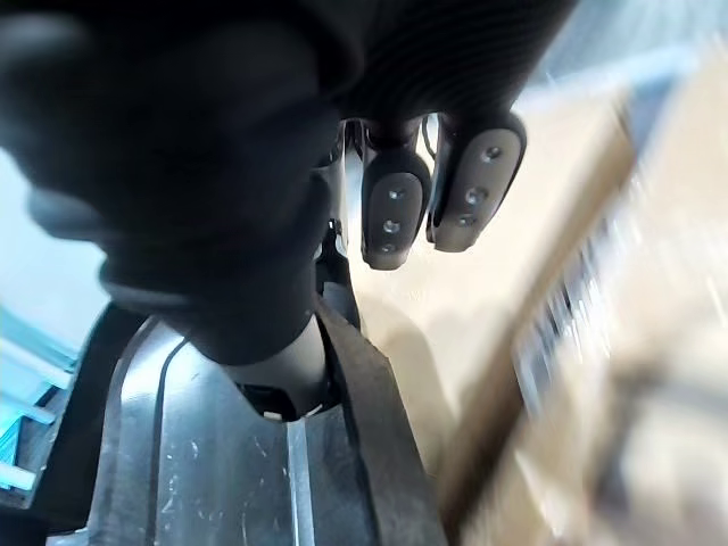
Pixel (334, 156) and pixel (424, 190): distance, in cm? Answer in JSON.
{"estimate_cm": 2.9}

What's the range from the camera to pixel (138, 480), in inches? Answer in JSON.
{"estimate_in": 5.2}

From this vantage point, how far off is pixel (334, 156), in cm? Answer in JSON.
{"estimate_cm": 10.0}

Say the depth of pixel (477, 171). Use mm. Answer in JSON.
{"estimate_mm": 78}

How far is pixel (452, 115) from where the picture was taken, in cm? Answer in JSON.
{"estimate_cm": 6.4}

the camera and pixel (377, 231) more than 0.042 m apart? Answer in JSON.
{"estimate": true}

